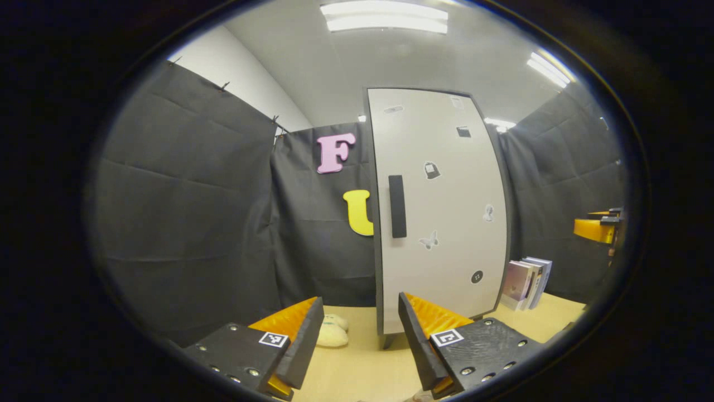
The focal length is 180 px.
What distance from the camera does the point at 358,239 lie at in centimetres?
108.4

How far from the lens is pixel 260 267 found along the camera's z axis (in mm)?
950

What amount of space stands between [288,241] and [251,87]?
6.492ft

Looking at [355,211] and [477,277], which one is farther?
[355,211]

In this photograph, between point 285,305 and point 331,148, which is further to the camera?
point 331,148

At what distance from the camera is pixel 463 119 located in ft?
1.503

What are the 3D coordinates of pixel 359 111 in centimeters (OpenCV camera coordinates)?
(5.8, -189.6, 288.7)

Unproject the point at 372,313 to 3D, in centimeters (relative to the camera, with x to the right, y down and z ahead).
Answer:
(8.0, 63.0, 73.8)

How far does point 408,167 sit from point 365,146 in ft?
3.133

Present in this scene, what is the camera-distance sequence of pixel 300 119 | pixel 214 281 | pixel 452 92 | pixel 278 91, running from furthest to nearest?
pixel 300 119, pixel 278 91, pixel 214 281, pixel 452 92

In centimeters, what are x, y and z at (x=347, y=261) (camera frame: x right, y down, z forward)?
(-5.6, 40.8, 104.3)

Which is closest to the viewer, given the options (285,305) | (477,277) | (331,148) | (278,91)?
(477,277)

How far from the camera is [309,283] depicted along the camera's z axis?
1019mm

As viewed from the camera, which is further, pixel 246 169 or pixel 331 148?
pixel 331 148

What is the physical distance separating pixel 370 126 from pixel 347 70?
229.5 centimetres

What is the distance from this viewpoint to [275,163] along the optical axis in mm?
1271

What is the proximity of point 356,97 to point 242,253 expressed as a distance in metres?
2.925

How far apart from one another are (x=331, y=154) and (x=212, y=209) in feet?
3.154

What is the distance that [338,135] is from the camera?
1.397 meters

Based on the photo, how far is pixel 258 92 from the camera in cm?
152.6

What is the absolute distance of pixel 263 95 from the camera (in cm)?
162.4

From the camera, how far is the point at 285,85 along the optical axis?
2.047m

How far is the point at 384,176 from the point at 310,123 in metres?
3.339
